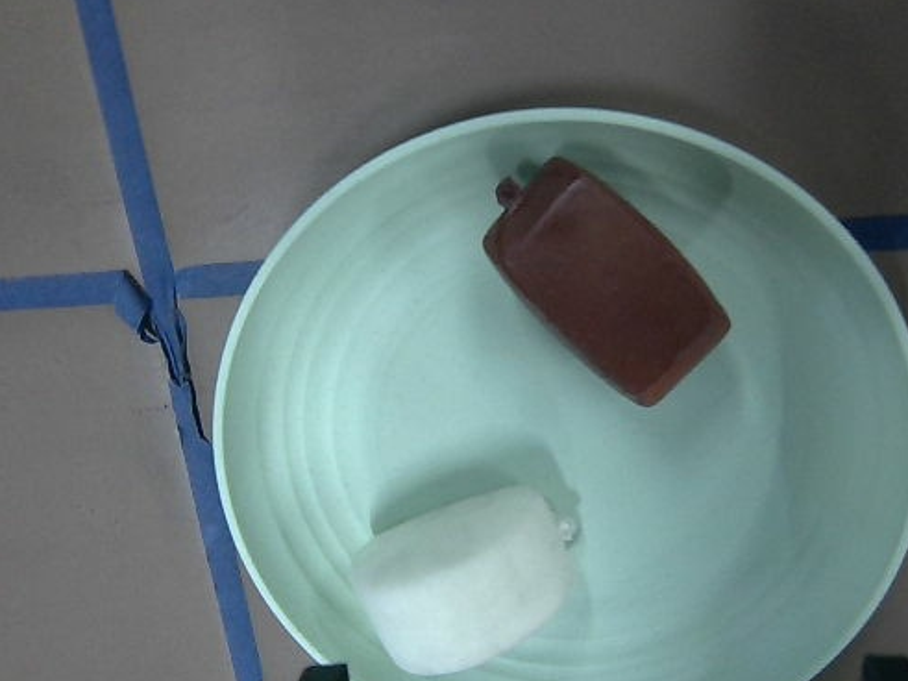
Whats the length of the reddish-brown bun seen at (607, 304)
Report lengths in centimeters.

6.5 cm

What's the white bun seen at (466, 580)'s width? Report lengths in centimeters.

6.1 cm

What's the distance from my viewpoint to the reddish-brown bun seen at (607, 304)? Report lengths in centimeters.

20.8 cm

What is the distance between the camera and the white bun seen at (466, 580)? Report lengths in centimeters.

23.1 cm

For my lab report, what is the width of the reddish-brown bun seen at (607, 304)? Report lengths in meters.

0.035 m

